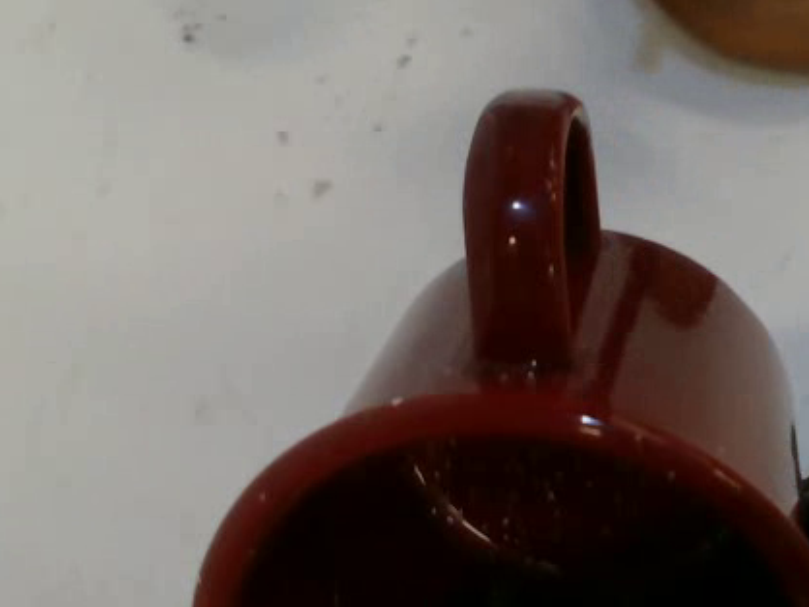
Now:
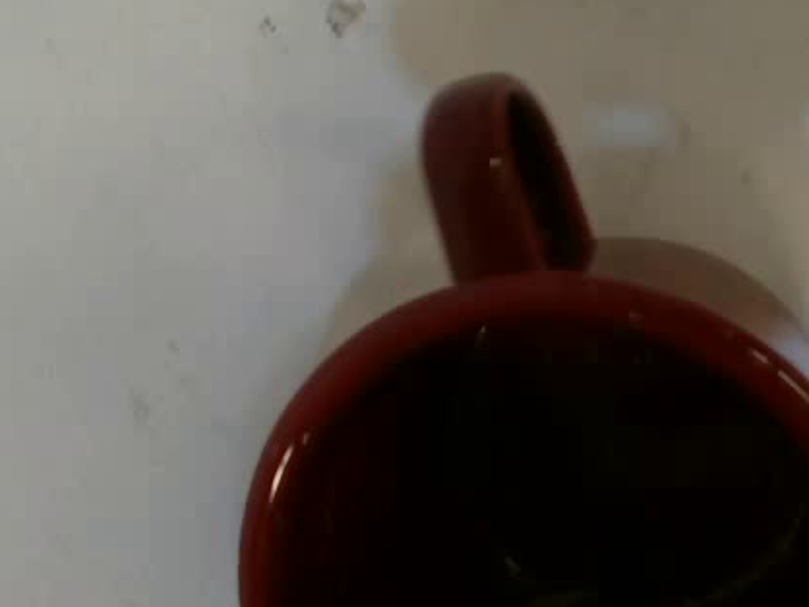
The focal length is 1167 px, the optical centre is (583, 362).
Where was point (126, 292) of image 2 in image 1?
[197, 342]
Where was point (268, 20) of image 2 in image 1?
[283, 191]
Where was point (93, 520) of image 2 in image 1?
[165, 482]
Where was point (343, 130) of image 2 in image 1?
[320, 241]
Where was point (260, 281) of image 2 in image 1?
[272, 327]
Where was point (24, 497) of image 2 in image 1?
[124, 473]
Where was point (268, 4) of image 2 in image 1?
[284, 183]
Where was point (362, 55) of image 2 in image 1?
[331, 203]
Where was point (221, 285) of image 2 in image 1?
[250, 331]
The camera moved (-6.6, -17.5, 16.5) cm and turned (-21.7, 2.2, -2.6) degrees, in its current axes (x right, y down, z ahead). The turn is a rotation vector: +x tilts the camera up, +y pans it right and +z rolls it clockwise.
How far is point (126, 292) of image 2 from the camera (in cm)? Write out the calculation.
Match in image 1: (197, 342)
Lens distortion: small
With the camera's turn undone = (197, 342) rotated by (21.7, -2.2, 2.6) degrees = (122, -151)
Disparity in y = -151 − 292 = -443 px
Pixels from centre = -151 − 362 = -513 px
Depth = (focal length × move down − pixels from centre × move ahead) / disparity = (1167 × (-17.5) − (-513) × 16.5) / (-443) = (-20422.5 − (-8464.5)) / (-443) = -11958 / (-443) = 27.0 cm
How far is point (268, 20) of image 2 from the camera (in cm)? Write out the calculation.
Match in image 1: (283, 191)
Lens distortion: small
With the camera's turn undone = (283, 191) rotated by (21.7, -2.2, 2.6) degrees = (207, -336)
Disparity in y = -336 − 20 = -356 px
Pixels from centre = -336 − 362 = -698 px
Depth = (focal length × move down − pixels from centre × move ahead) / disparity = (1167 × (-17.5) − (-698) × 16.5) / (-356) = (-20422.5 − (-11517)) / (-356) = -8905.5 / (-356) = 25.0 cm
